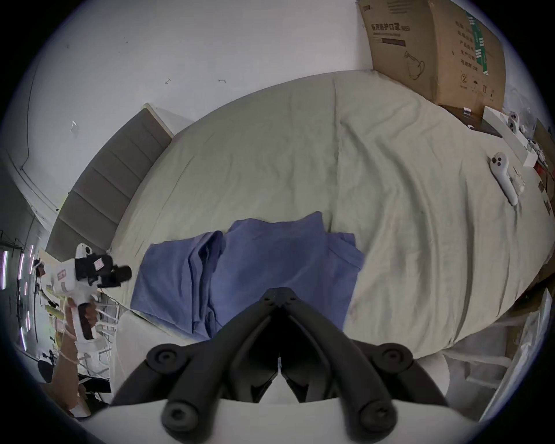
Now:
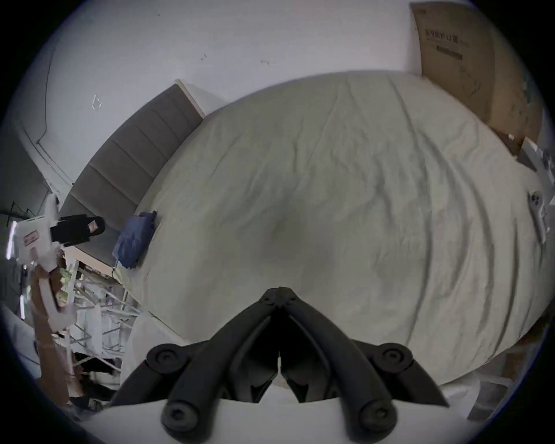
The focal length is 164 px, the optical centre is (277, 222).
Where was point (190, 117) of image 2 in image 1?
[160, 138]
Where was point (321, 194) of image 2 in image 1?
[241, 195]
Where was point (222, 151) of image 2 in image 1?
[181, 170]
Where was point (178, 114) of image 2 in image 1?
[148, 138]
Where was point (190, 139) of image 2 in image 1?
[159, 160]
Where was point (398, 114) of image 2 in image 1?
[327, 110]
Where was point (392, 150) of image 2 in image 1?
[309, 145]
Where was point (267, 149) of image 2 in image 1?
[211, 164]
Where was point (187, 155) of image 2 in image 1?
[156, 175]
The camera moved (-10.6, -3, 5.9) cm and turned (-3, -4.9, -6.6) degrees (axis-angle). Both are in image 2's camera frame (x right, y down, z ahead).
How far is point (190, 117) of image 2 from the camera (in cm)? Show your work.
Match in image 1: (160, 138)
Lens distortion: too large to triangulate
Depth ≈ 86.8 cm
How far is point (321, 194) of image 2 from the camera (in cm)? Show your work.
Match in image 1: (241, 195)
Lens distortion: small
Corrected for the turn = (241, 195) rotated by (3, 4.9, 6.6) degrees = (259, 183)
Disparity in x = 259 − 321 = -62 px
Pixels from centre = 259 − 277 = -18 px
Depth = (focal length × move right − pixels from centre × move ahead) / disparity = (164 × (-10.6) − (-18) × 5.9) / (-62) = (-1738.4 − (-106.2)) / (-62) = -1632.2 / (-62) = 26.3 cm
